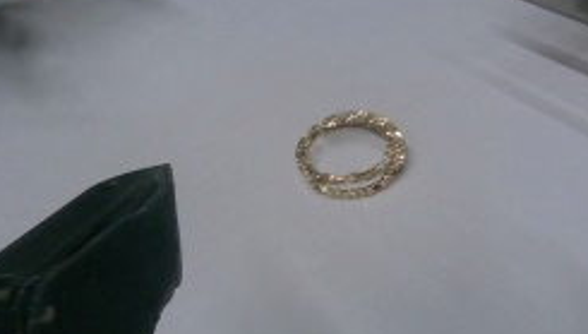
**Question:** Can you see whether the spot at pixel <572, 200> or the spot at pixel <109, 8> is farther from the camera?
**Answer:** The spot at pixel <109, 8>.

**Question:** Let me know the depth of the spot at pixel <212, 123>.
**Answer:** Approximately 25.7 centimetres.

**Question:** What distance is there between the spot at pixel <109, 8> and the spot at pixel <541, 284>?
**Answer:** Approximately 33.8 centimetres.

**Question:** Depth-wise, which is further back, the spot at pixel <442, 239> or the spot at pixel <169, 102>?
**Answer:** The spot at pixel <169, 102>.

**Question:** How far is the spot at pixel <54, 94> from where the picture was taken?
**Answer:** Approximately 30.2 centimetres.

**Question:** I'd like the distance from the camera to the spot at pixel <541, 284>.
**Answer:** Approximately 15.8 centimetres.

